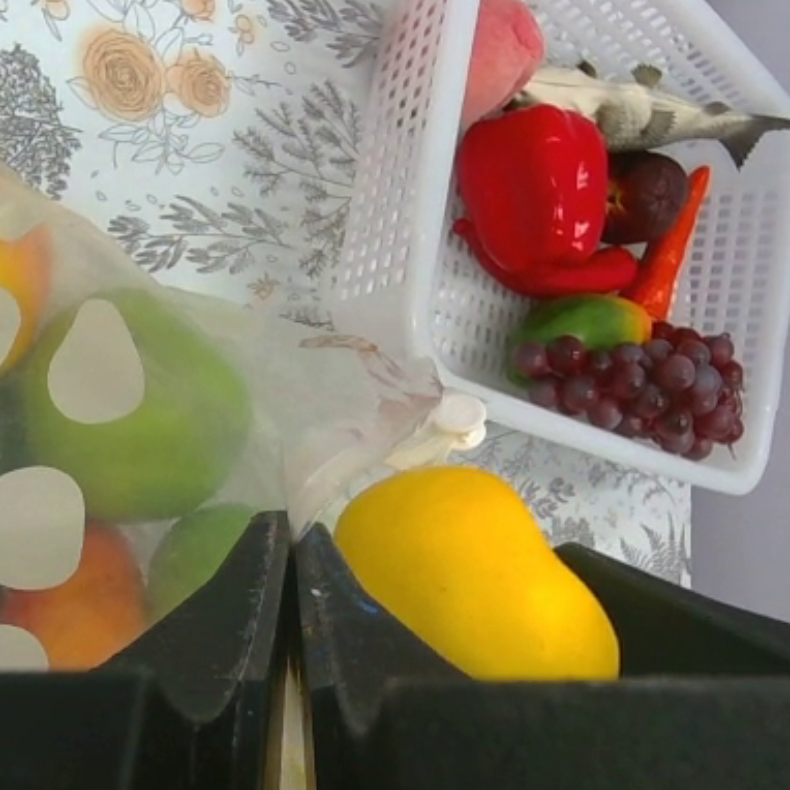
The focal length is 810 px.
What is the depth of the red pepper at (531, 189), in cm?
46.9
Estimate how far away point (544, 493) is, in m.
0.566
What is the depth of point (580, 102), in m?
0.477
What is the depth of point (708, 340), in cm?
51.1
